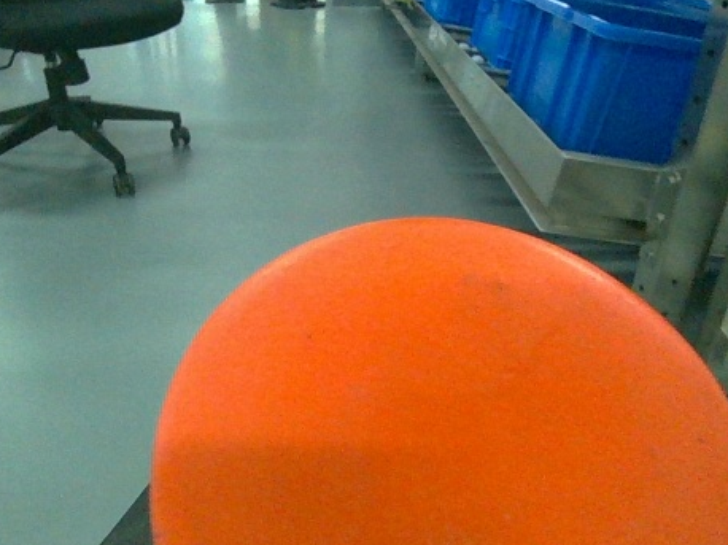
### Give me the range from the camera to point (458, 48).
Approximately 1.361 m.

### Depth check: which is nearer the camera, point (342, 512) or point (565, 62)?
Point (342, 512).

### Measured from the camera, is point (617, 234) farther than the round orange disc @ (463, 439)?
Yes.

### Ranking point (717, 81) and point (361, 428) by distance from the camera, which comes out farther?
Point (717, 81).

### What's the camera depth reading for point (5, 143)?
Approximately 1.565 m.

